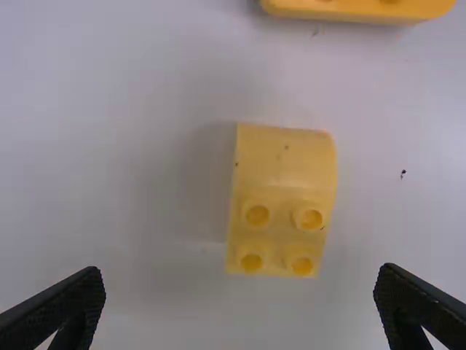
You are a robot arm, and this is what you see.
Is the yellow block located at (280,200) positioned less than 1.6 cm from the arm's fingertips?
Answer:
no
